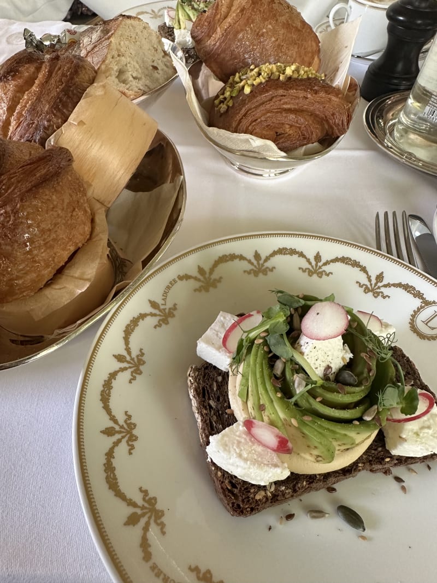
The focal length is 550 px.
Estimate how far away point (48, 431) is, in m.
0.345
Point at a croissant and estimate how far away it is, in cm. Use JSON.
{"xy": [285, 112], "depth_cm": 43.8}
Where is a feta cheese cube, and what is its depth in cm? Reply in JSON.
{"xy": [245, 456], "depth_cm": 31.5}
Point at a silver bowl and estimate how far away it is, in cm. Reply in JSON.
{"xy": [258, 159], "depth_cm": 44.5}
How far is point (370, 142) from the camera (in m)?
0.530
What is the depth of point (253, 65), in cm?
46.6
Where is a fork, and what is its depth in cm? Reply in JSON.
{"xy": [395, 237], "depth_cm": 44.1}
